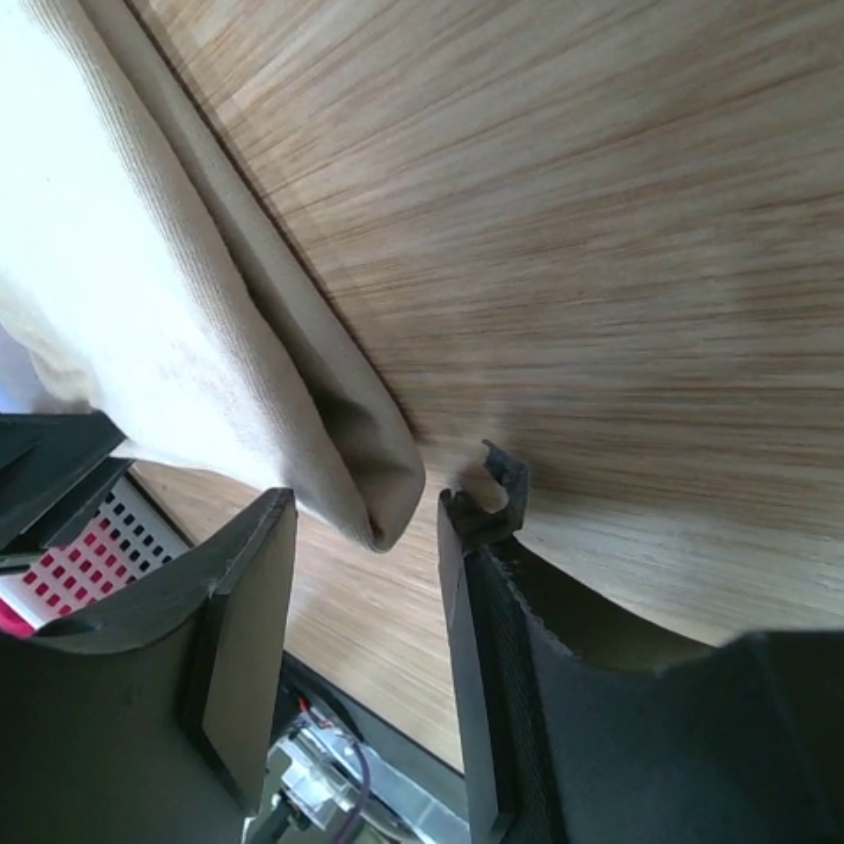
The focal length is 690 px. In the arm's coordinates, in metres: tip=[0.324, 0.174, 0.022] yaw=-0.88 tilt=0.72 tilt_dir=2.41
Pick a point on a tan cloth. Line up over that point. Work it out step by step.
Tan cloth: at (43, 148)
Spot straight below the gripper: (366, 504)
Gap right in the image ≈ -0.092 m
Gap up in the image ≈ 0.046 m
Image right, in the arm's axes = (cos(yaw), sin(yaw)) = (cos(-0.88), sin(-0.88)) = (0.637, -0.771)
Image up, in the arm's axes = (-sin(yaw), cos(yaw)) = (0.771, 0.637)
Move = gap right × image right + gap up × image up = -0.092 × (0.637, -0.771) + 0.046 × (0.771, 0.637) = (-0.023, 0.100) m
Goal = tip + move = (0.324, 0.174) + (-0.023, 0.100) = (0.301, 0.274) m
Distance to move = √((-0.023)² + 0.100²) = 0.103 m
Already lined up (within 0.02 m)? 0.103 ≥ 0.02, so no
